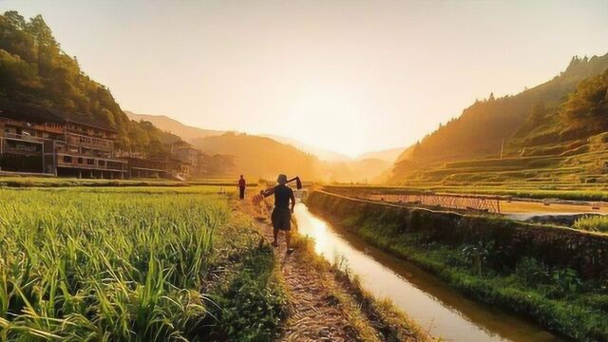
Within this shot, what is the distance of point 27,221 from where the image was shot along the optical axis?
25.3ft

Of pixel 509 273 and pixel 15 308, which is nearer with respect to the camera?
pixel 15 308

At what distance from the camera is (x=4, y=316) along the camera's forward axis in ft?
12.2

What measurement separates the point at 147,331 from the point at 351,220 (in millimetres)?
22132

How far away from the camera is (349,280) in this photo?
353 inches

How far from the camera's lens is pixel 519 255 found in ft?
36.3

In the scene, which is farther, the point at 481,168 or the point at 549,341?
the point at 481,168

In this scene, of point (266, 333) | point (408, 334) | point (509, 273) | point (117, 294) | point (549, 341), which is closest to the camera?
point (117, 294)

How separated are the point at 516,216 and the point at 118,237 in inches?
634

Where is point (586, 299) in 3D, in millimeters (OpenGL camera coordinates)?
(7063, -3217, -8367)

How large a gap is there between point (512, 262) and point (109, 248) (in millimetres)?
11716

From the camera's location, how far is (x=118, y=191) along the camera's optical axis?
2508 cm

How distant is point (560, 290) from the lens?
9.09 metres

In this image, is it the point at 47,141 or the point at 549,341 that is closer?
the point at 549,341

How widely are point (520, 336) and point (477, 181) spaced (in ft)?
201

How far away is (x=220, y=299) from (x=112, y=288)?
1673 mm

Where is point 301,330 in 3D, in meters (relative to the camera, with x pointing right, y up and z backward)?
(-0.04, -2.70, -5.69)

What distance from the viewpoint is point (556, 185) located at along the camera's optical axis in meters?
42.6

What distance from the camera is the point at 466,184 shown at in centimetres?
6112

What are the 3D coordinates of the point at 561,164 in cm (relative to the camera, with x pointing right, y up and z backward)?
(4716, 113, -6122)

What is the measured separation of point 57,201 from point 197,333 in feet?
40.6

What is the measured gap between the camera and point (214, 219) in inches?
391

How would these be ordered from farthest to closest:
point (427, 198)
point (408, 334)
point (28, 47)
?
1. point (28, 47)
2. point (427, 198)
3. point (408, 334)
